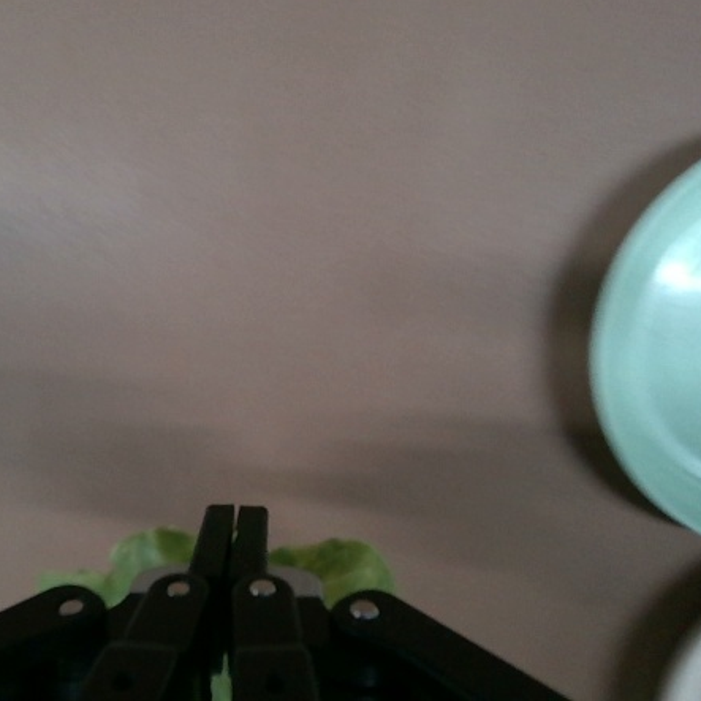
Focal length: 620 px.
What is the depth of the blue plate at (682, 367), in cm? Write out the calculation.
Actual size ≈ 15.7 cm
Edges: (682, 176), (682, 522)
Size in pixels = 522 − 176 = 346 px
Depth = focal length × actual size / size in pixels = 620 × 15.7 / 346 = 28.1 cm
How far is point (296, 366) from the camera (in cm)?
30.9
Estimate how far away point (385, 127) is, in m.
0.289
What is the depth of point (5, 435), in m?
0.324
